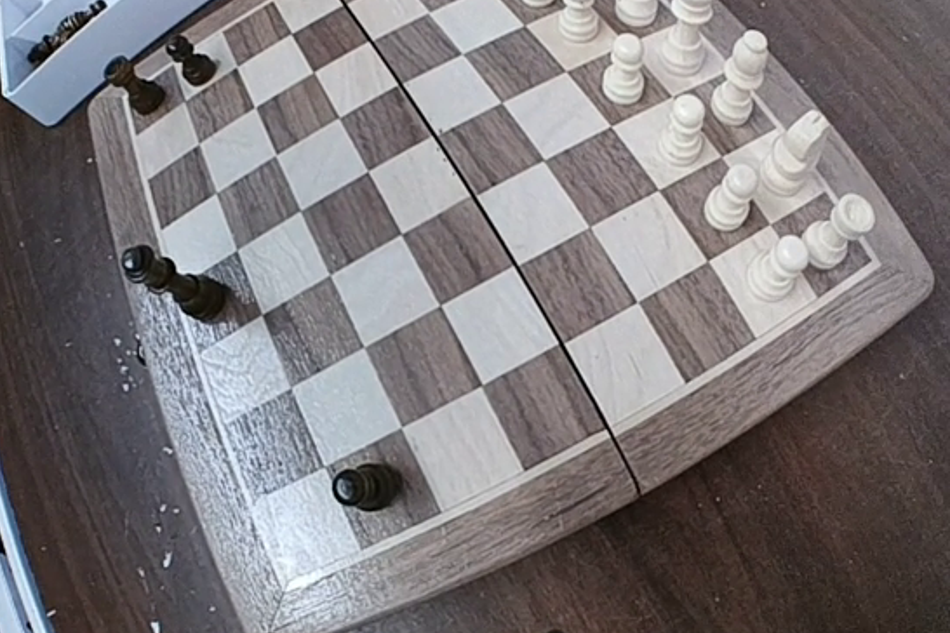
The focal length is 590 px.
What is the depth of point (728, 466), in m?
0.186
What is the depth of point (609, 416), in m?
0.176
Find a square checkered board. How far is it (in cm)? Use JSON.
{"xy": [383, 333], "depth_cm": 20.1}
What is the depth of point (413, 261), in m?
0.204
